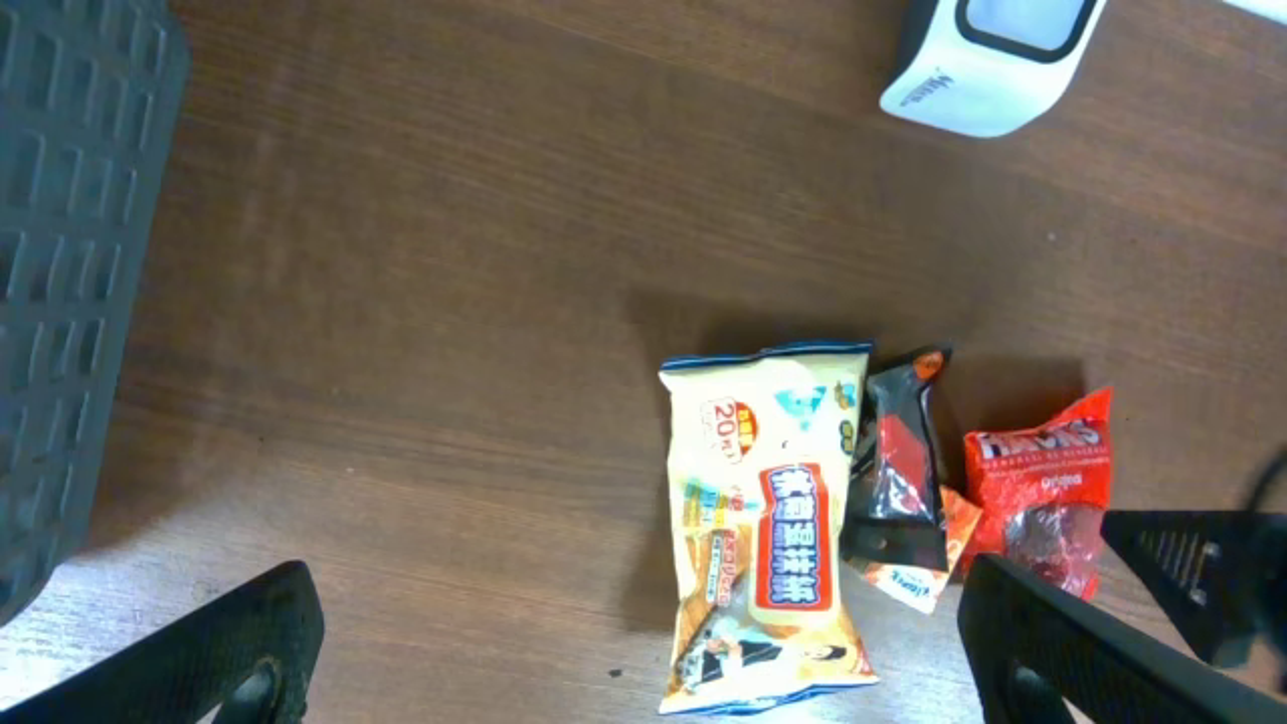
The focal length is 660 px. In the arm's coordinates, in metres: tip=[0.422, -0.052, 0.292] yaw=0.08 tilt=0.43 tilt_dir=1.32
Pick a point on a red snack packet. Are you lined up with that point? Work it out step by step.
Red snack packet: pixel (1038, 469)
Going straight down, the gripper lands at: (570, 395)
Offset right in the picture ~ 0.287 m
Offset up in the picture ~ -0.042 m
Picture right, in the arm's axes = (cos(yaw), sin(yaw)) = (cos(0.08), sin(0.08)) = (0.997, 0.080)
Picture up, in the arm's axes = (-sin(yaw), cos(yaw)) = (-0.080, 0.997)
Move = offset right * picture right + offset up * picture up = 0.287 * (0.997, 0.080) + (-0.042) * (-0.080, 0.997) = (0.289, -0.019) m
New position = tip + move = (0.422, -0.052) + (0.289, -0.019) = (0.711, -0.071) m
Distance to move = sqrt(0.289**2 + (-0.019)**2) = 0.290 m
Lined up (within 0.02 m)? 0.290 >= 0.02, so no
